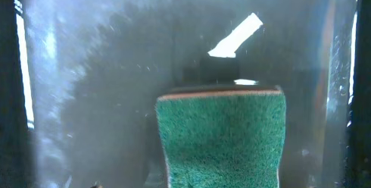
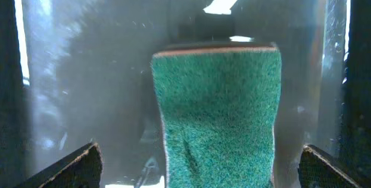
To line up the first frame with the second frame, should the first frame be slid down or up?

up

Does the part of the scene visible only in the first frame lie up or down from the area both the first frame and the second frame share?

up

